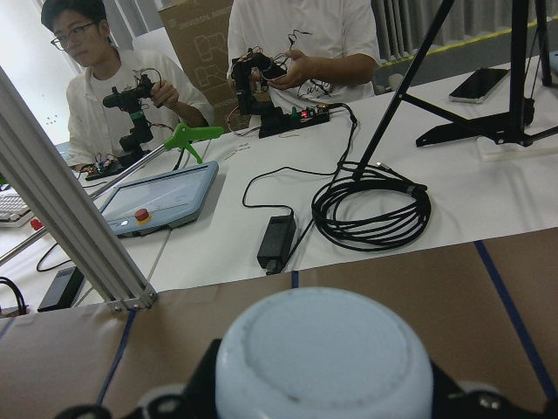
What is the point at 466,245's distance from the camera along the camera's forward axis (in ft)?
1.68

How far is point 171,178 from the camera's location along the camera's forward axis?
3.311ft

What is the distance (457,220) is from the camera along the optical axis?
0.66 meters

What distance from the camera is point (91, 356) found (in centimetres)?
55.0

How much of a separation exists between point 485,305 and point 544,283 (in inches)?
2.73

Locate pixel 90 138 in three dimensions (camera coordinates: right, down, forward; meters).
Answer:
(-0.738, -0.275, 1.570)

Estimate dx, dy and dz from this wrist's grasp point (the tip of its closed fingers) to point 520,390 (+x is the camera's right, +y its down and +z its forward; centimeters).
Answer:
(20.4, 10.6, 20.4)

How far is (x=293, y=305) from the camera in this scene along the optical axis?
132 millimetres

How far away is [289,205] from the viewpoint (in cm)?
82.6

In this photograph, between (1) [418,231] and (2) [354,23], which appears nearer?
(1) [418,231]

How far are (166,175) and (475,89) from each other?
0.78 m

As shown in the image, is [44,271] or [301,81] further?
[301,81]

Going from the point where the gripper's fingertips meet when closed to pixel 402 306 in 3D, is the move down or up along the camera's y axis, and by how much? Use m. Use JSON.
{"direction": "down", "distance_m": 0.055}

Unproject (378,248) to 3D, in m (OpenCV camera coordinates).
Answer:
(0.157, 0.062, 0.651)

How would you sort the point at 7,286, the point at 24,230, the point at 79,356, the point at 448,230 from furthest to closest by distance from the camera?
the point at 24,230 → the point at 7,286 → the point at 448,230 → the point at 79,356

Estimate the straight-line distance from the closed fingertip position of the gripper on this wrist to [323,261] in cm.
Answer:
51.8

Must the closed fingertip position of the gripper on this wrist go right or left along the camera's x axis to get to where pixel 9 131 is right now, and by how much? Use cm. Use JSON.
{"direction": "left", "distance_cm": 29.9}

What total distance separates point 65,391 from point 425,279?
474mm

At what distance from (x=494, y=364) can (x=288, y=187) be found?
566mm

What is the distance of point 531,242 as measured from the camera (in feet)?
1.60

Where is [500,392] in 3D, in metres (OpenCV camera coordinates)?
(0.200, 0.167, 0.368)

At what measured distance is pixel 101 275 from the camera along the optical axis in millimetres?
551

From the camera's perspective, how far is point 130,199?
3.231ft

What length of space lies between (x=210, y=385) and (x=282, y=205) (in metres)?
0.71

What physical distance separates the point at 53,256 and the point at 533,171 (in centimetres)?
100.4

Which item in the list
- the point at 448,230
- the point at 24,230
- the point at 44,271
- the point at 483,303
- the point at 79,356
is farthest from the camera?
the point at 24,230
